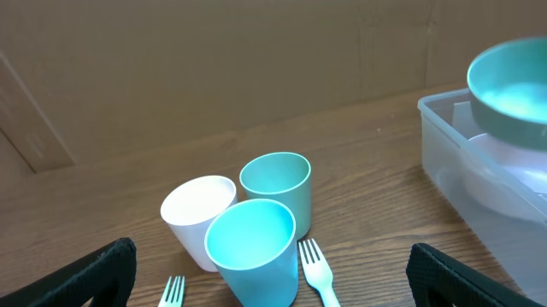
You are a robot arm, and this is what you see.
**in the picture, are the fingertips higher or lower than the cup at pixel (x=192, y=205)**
Lower.

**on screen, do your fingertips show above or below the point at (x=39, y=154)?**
Below.

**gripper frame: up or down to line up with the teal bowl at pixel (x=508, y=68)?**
Up.

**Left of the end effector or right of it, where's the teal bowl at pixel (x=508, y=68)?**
Right.

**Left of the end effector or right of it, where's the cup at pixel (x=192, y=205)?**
Left.

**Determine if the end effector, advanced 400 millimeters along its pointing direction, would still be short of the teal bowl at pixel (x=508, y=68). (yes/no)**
No.

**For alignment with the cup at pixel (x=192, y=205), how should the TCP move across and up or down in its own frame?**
Left: 3.5 inches; down: 4.3 inches.

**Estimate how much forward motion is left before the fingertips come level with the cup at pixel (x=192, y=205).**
6.9 inches.

